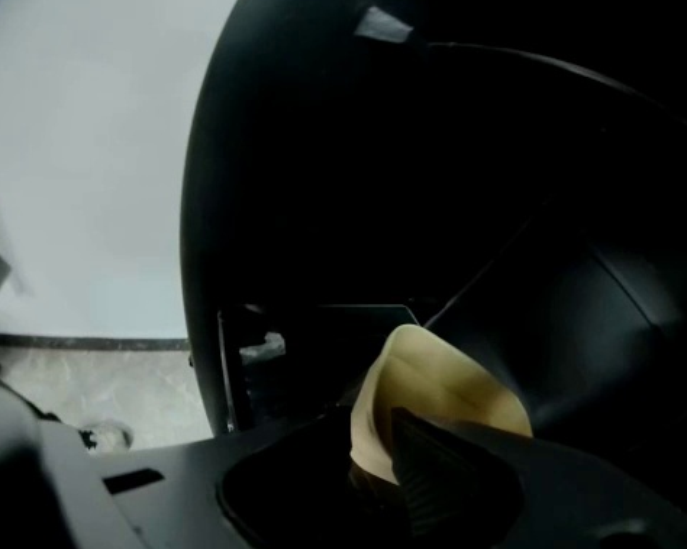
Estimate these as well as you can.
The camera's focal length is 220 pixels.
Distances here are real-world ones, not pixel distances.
dist pixel (x=180, y=333) to pixel (x=177, y=399): 0.208 m.
pixel (x=180, y=333) farther than pixel (x=168, y=257) by: 0.169 m.
pixel (x=177, y=399) camera range: 0.539 m.
pixel (x=165, y=287) range from camera: 0.509 m.
